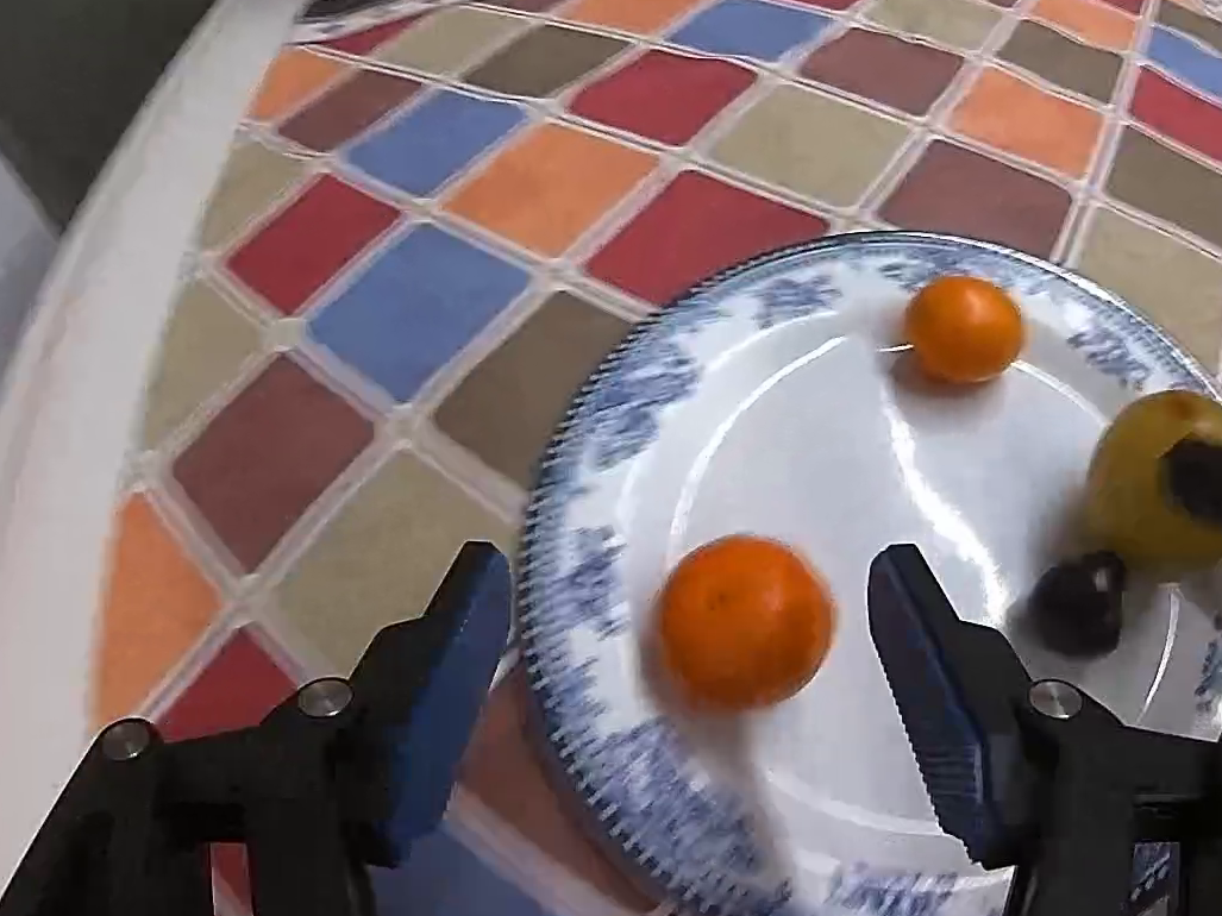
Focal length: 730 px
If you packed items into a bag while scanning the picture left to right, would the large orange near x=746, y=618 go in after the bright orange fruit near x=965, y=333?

no

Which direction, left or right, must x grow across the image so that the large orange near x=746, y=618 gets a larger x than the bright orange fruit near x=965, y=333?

left

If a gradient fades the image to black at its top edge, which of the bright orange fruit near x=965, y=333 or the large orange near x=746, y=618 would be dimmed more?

the bright orange fruit

